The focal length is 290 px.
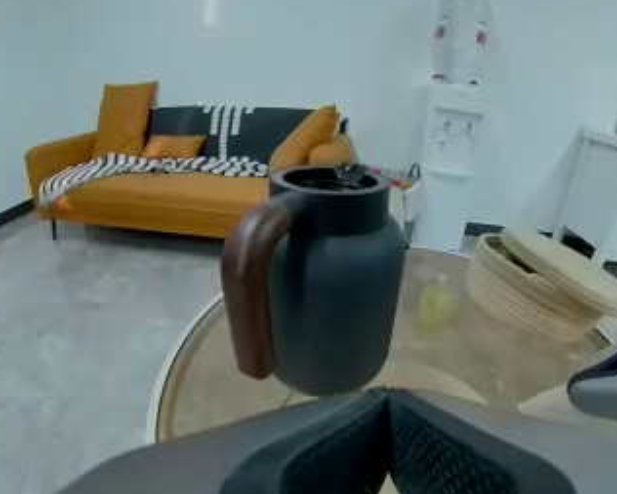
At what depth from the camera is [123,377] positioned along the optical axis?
849 mm

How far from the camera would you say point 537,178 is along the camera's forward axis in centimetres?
144.5

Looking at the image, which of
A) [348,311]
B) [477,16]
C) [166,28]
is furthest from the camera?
[166,28]

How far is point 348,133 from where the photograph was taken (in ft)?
5.36

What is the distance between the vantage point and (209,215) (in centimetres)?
124.1

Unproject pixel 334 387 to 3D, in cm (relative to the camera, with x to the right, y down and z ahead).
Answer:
(2.0, 13.1, 26.0)

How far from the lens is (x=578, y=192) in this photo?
1301mm

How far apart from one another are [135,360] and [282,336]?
90.0cm

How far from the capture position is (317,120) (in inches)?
42.57

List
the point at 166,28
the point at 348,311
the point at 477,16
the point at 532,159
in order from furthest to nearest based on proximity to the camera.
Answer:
1. the point at 166,28
2. the point at 532,159
3. the point at 477,16
4. the point at 348,311

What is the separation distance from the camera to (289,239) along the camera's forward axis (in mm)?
216

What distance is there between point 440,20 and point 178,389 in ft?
5.42

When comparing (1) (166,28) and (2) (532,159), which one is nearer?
(2) (532,159)

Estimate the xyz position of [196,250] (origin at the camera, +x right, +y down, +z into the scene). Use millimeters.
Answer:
(-573, 19, 1529)

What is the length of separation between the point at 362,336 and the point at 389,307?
0.04 metres

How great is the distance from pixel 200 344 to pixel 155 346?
0.74 meters

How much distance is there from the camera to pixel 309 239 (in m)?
0.21

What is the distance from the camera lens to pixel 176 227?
132.2 centimetres

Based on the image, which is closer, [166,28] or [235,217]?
[235,217]

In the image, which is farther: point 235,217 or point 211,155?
point 211,155

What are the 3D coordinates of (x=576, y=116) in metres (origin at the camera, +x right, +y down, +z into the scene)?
(1.550, -0.824, 1.214)

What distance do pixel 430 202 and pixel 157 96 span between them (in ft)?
5.93

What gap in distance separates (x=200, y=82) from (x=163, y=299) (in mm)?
1290
